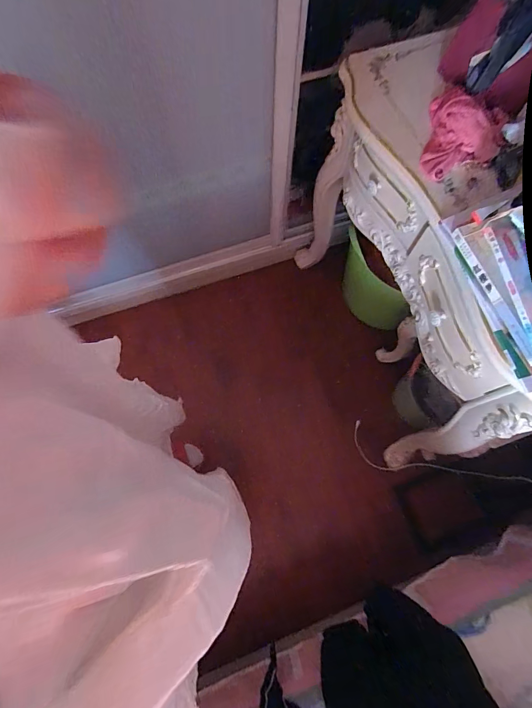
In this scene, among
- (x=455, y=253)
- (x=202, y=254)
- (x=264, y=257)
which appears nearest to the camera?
(x=455, y=253)

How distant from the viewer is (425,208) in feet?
2.189

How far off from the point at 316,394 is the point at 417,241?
76.2 cm

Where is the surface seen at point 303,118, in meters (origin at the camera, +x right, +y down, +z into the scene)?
(0.111, -0.707, 1.127)

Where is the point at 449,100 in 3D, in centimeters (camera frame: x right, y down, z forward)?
(31.6, -43.7, 64.7)

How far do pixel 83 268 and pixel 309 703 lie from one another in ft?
3.656

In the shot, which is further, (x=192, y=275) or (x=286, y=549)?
(x=192, y=275)

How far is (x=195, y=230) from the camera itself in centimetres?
110.7

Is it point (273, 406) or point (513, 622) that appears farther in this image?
point (273, 406)

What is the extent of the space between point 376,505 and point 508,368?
29.90 inches

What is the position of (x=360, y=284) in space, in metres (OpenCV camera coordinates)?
(0.324, -0.240, 1.287)

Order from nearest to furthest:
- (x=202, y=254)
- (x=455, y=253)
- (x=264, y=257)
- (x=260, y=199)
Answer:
(x=455, y=253)
(x=260, y=199)
(x=202, y=254)
(x=264, y=257)

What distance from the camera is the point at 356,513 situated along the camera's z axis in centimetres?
116.4

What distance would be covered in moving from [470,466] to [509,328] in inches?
24.67

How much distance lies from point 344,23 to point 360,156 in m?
0.405

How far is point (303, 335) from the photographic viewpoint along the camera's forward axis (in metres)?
1.414

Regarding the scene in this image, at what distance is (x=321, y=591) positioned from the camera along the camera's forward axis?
3.419 feet

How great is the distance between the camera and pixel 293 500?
124.0 centimetres

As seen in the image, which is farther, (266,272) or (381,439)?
(266,272)

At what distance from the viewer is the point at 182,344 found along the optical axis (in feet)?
4.613

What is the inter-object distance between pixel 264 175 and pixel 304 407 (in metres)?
0.780

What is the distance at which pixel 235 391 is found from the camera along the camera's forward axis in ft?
4.657

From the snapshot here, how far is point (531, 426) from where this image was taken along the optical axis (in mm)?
600
